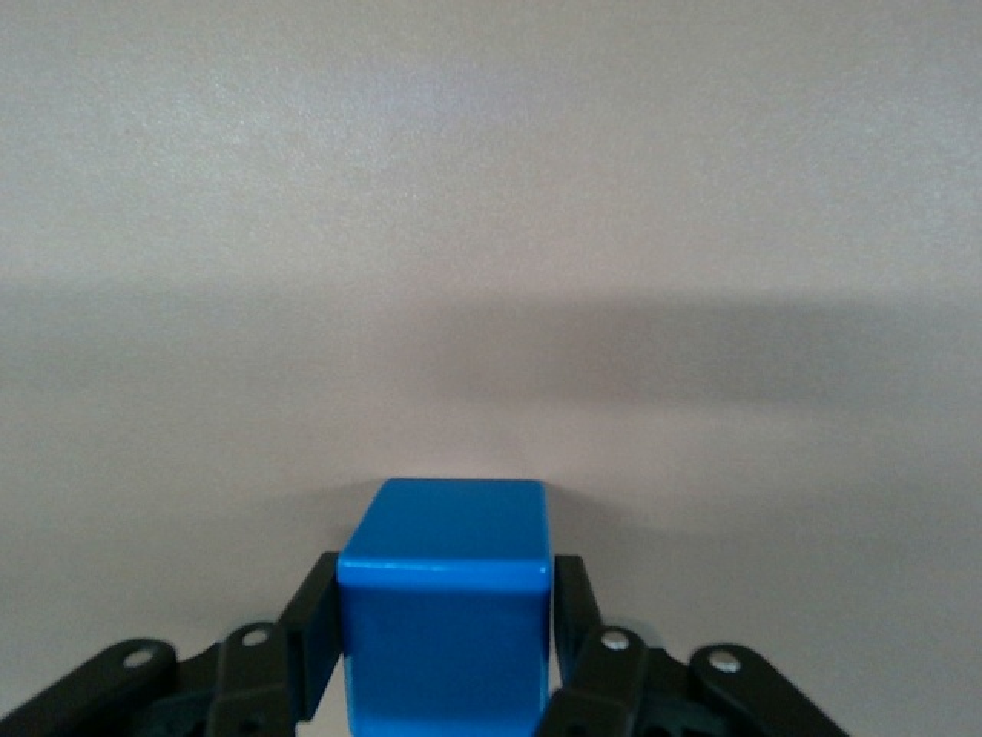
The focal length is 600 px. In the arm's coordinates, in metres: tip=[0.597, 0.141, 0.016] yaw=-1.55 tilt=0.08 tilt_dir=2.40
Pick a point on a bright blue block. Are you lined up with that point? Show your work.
Bright blue block: pixel (445, 607)
Spot straight below the gripper: (455, 587)
Offset right in the picture ≈ 0.001 m
Offset up in the picture ≈ 0.010 m, ignoring height (the point only appears below the landing spot because of the viewpoint)
Picture right, in the arm's axes = (cos(yaw), sin(yaw)) = (cos(-1.55), sin(-1.55)) = (0.021, -1.000)
Picture up, in the arm's axes = (-sin(yaw), cos(yaw)) = (1.000, 0.021)
Move = offset right * picture right + offset up * picture up = 0.001 * (0.021, -1.000) + 0.010 * (1.000, 0.021) = (0.010, -0.001) m
Target = tip + move = (0.597, 0.141) + (0.010, -0.001) = (0.607, 0.140) m
Distance to move = sqrt(0.010^2 + (-0.001)^2) = 0.010 m
Lined up (within 0.02 m)? 0.010 < 0.02, so yes
